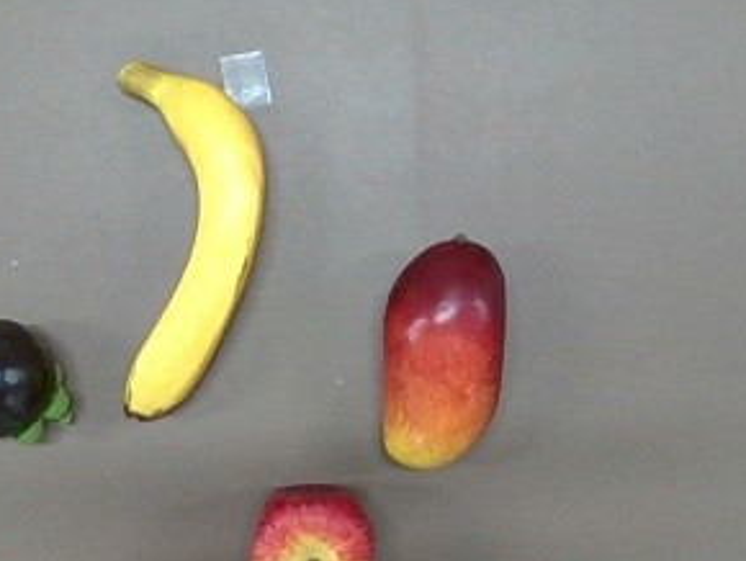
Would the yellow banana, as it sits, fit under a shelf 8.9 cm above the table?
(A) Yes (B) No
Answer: (A) Yes
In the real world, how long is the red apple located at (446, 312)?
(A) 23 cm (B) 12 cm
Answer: (B) 12 cm
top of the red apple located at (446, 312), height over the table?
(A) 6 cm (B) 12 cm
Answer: (A) 6 cm
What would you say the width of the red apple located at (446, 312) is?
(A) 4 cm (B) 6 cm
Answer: (B) 6 cm
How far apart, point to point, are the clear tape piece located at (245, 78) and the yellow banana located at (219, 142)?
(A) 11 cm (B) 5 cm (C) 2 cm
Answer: (B) 5 cm
